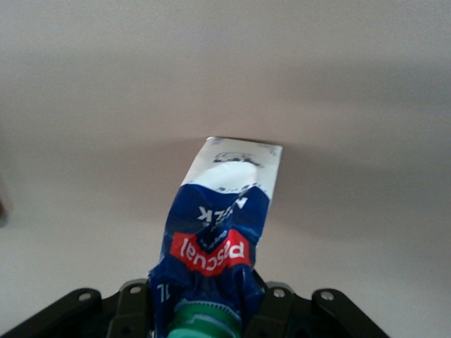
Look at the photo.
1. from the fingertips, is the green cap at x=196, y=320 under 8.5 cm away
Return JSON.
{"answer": true}
